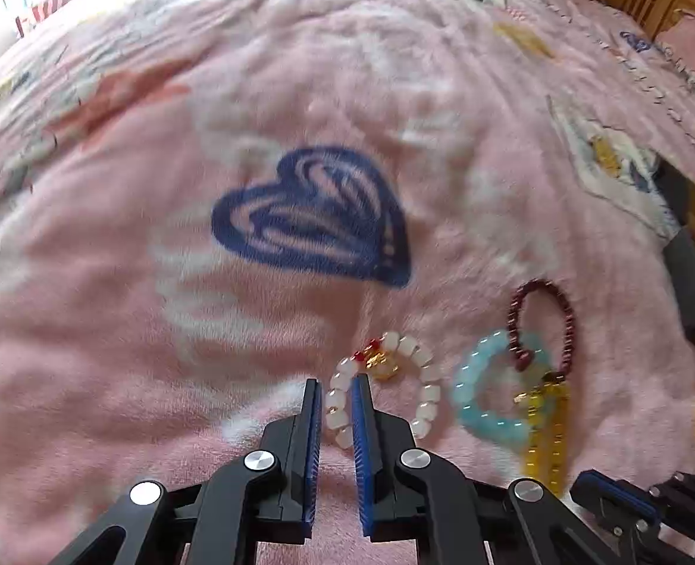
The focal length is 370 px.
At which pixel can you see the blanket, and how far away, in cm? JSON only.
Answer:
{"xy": [155, 311], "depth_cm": 18.5}

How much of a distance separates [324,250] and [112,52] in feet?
1.486

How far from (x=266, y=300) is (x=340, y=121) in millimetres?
163

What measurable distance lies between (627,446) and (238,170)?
321 millimetres

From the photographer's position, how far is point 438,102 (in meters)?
0.299

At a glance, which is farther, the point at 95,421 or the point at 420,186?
the point at 420,186

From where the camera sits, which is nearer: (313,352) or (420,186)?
(313,352)

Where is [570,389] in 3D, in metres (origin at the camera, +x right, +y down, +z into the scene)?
(0.137, 0.063, 0.187)

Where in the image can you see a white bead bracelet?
(425, 389)

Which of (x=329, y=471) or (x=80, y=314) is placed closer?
(x=329, y=471)

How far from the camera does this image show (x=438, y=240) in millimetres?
231

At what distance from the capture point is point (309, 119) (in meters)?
0.271

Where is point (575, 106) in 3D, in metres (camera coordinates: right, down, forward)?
(0.286, -0.225, 0.355)

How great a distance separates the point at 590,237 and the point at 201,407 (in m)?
0.285

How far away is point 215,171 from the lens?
0.776ft

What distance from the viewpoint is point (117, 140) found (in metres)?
0.250

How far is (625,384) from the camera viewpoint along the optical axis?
188 mm

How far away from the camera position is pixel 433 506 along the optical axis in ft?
0.202

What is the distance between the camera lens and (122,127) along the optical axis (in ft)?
0.852
